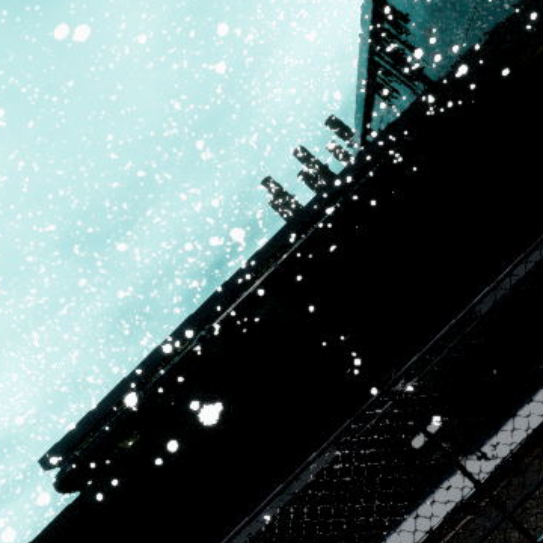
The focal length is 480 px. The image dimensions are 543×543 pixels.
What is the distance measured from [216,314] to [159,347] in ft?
12.1

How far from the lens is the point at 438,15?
2460cm

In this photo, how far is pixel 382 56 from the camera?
2971 centimetres

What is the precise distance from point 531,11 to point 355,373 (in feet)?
55.7

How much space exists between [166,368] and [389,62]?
72.5ft

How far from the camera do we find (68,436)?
2607 cm

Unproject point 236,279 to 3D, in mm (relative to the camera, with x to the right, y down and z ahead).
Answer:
(-2130, 548, 26951)

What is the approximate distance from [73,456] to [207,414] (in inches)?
1008

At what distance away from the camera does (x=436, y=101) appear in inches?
1123

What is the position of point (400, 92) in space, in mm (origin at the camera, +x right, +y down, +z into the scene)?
(8200, -11524, 32301)

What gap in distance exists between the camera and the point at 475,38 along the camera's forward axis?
23.8 metres

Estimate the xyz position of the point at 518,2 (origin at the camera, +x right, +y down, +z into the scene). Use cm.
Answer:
(993, -1091, 2062)

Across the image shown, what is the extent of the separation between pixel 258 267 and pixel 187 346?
6.08 m

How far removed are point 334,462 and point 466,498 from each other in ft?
8.10

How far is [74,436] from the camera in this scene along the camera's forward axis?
26.0 meters

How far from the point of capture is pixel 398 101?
3326 centimetres

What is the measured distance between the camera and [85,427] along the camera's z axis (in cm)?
2607

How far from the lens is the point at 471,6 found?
22624 mm
